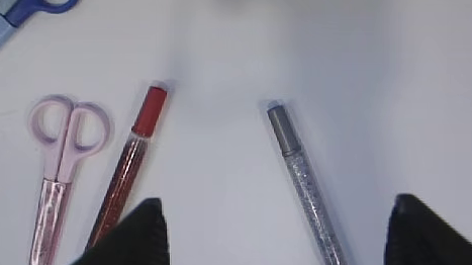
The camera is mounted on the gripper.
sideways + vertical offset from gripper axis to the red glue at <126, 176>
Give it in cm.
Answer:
left: 9.5 and down: 10.6
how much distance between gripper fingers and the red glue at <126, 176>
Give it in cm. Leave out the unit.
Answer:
23.3
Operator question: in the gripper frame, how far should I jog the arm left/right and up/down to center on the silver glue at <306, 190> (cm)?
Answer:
right: 2.5 and down: 11.4
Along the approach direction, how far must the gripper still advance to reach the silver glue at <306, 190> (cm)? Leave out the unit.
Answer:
17.5
